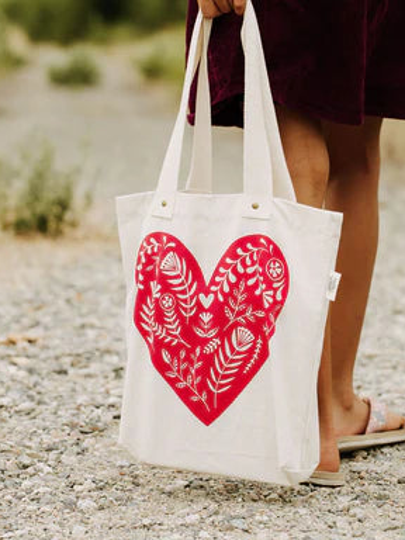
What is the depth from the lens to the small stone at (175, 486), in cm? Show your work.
Edge pixels: (163, 490), (188, 482)
True size parallel to the image plane ≈ 5.7 cm
Apparent size = sqrt((188 - 163)^2 + (490 - 482)^2) = 26 px
Focal length ≈ 970 px
Distance from the camera = focal length * true size / apparent size = 970 * 5.7 / 26 = 212.7 cm
